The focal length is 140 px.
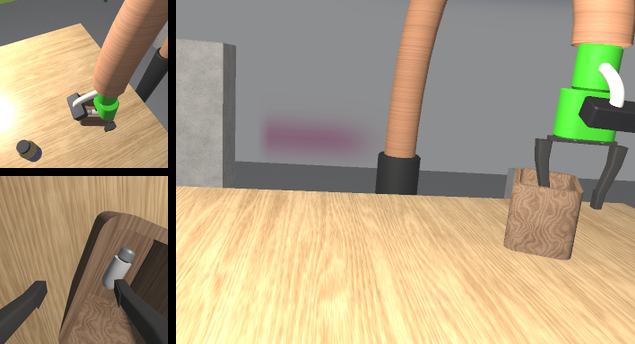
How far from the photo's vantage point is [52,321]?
20.0 centimetres

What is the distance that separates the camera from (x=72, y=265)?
0.17m

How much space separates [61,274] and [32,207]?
81 millimetres

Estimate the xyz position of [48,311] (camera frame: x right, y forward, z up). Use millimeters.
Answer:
(-49, 195, -71)

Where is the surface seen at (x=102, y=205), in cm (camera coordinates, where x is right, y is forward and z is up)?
(2.0, 14.4, 5.7)

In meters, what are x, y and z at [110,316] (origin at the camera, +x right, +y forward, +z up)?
(0.030, 0.151, -0.063)

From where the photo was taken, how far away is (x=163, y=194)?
13.7 cm

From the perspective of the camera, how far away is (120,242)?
0.15 metres

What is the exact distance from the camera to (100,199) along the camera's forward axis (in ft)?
0.47

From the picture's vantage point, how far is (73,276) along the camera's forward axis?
174 millimetres

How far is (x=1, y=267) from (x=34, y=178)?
0.349ft

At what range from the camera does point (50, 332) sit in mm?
208

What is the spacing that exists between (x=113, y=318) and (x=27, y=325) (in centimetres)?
12.9

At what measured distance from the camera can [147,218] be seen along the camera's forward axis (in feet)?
0.48

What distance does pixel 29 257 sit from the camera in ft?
0.55
